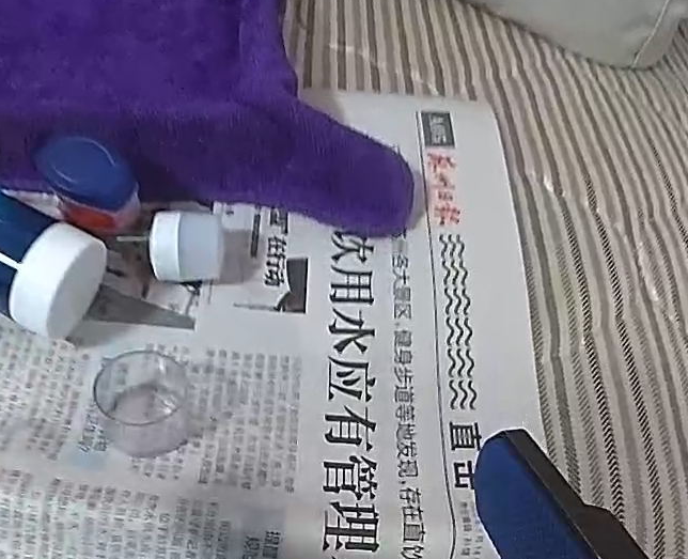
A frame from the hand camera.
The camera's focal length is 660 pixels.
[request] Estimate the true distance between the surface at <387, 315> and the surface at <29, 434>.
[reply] About 12.2 cm
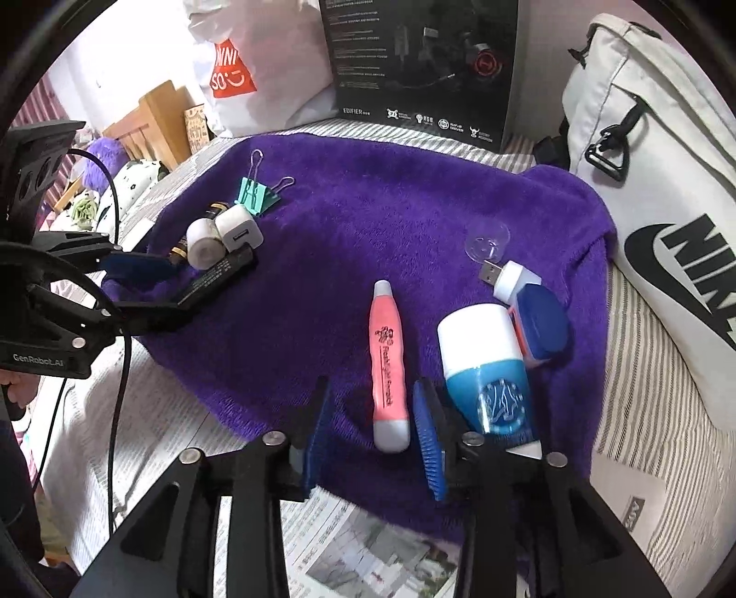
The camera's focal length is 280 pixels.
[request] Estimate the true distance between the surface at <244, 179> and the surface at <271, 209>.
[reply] About 4.3 cm
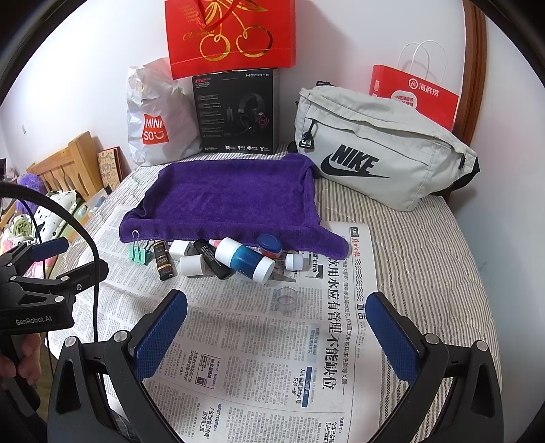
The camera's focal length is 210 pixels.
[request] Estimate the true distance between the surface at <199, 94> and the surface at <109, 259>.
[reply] About 43.8 cm
